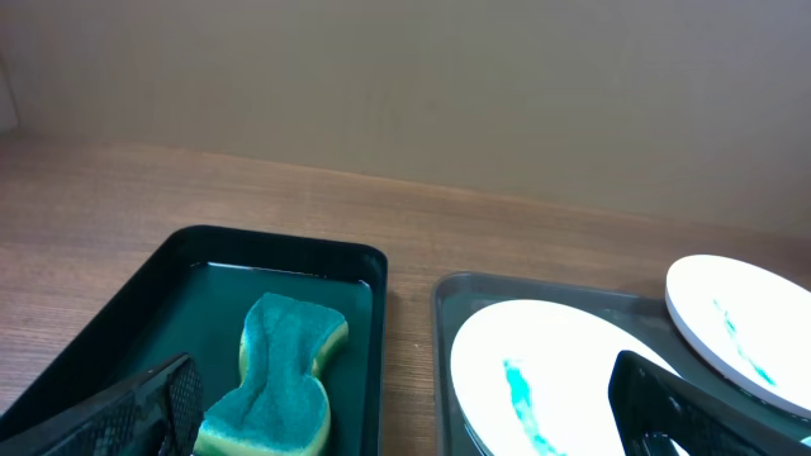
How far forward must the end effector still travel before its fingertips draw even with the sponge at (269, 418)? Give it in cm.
~8.6 centimetres

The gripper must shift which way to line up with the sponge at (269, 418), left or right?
Left

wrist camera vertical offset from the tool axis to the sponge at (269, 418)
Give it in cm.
Down 12.2 centimetres

